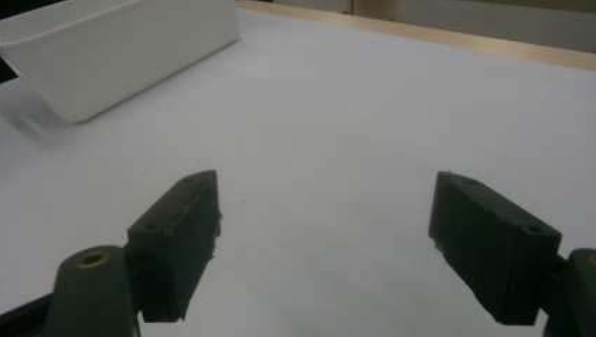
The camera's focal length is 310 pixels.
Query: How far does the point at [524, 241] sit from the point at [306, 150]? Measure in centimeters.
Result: 20.7 cm
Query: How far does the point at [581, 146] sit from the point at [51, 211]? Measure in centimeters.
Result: 41.4 cm
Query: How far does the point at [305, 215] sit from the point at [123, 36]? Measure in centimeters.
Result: 28.4 cm
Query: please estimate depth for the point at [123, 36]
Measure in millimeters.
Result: 329 mm
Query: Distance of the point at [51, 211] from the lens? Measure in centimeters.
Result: 25.1 cm
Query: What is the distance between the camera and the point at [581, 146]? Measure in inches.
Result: 8.9 in
